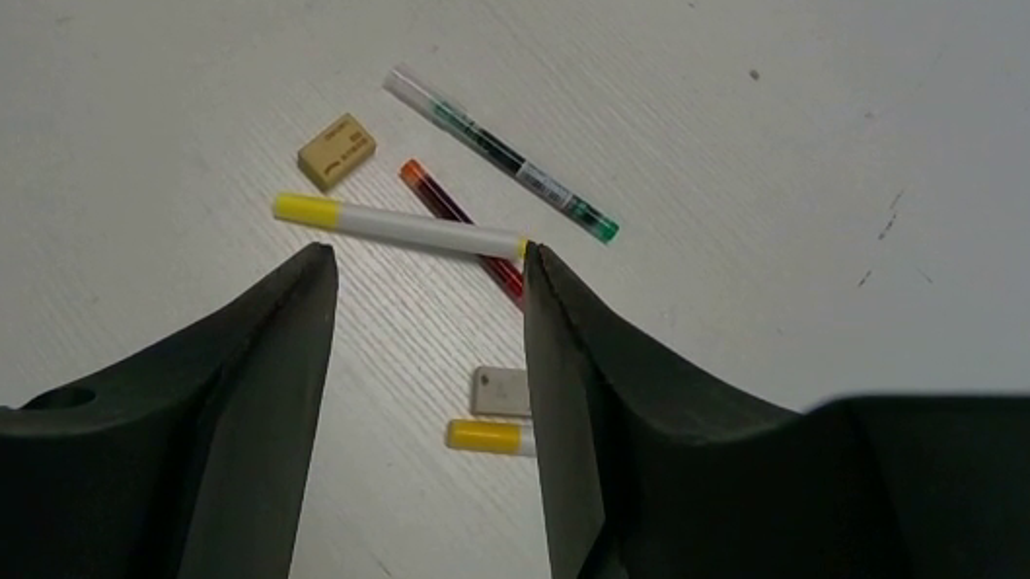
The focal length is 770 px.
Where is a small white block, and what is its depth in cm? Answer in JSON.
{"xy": [499, 386], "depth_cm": 34.8}
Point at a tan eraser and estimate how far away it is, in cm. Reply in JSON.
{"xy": [335, 149], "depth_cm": 37.1}
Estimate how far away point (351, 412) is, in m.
0.34
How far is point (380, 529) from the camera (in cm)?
32.8
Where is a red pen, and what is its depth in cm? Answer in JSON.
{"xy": [437, 197], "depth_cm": 37.8}
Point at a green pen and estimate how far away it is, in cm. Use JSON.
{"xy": [499, 156], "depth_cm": 39.1}
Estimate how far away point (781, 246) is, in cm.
40.8
